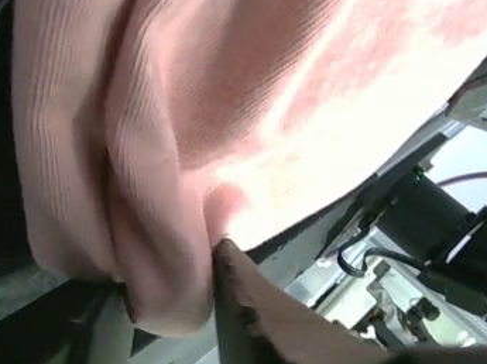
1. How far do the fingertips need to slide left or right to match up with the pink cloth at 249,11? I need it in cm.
1.4 cm to the right
